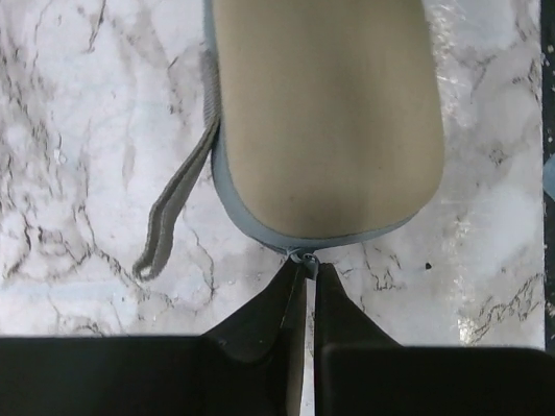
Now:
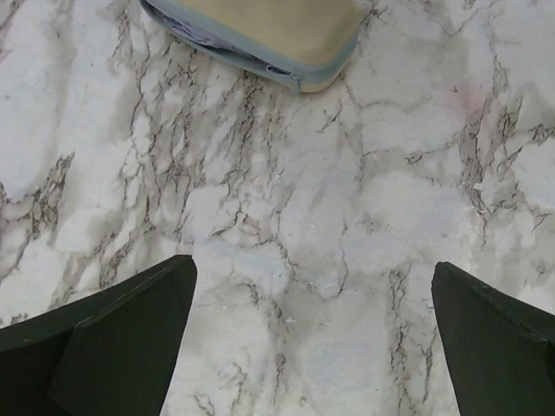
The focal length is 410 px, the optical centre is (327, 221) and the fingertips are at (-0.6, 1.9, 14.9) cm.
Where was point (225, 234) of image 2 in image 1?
[24, 267]
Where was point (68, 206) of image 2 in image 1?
out of view
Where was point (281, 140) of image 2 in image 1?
[35, 89]
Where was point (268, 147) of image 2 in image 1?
[22, 109]
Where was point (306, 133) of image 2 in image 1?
[68, 62]
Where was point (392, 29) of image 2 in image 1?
out of view
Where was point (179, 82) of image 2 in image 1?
out of view
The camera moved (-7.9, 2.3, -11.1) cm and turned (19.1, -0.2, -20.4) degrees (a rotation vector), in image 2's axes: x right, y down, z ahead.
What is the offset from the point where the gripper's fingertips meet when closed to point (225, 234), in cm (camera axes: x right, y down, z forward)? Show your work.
Match in image 1: (24, 267)
Lens distortion: small
Without the rotation = (24, 267) rotated by (-19.1, 0.2, 20.4) degrees = (-11, 293)
Shift in x = -11 - 225 = -236 px
Pixels from centre = -11 - 327 = -338 px
Depth = (focal length * move right - pixels from centre * move ahead) / shift = (410 * (-7.9) - (-338) * (-11.1)) / (-236) = (-3239 - 3751.8) / (-236) = -6990.8 / (-236) = 29.6 cm
Right of the camera = (x - centre x) * depth / focal length = (225 - 327) * 29.6 / 410 = -7.4 cm
Down from the camera = (y - centre y) * depth / focal length = (234 - 221) * 29.6 / 410 = 0.9 cm
From the fingertips = (right, down, depth) - fingertips = (-7.4, 0.9, 29.6) - (-0.6, 1.9, 14.9) = (-6.8, -1.0, 14.7) cm
If I closed now, would that point be between the fingertips? no
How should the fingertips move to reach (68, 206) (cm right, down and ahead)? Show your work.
Match in image 1: out of view, so can't triangulate
Depth ≈ 30.3 cm
Right of the camera ≈ -19.4 cm
Down from the camera ≈ -1.1 cm
From the fingertips = (right, down, depth) - fingertips = (-19.4, -1.1, 30.3) - (-0.6, 1.9, 14.9) = (-18.8, -3.0, 15.4) cm
If I closed now, would that point be between the fingertips? no
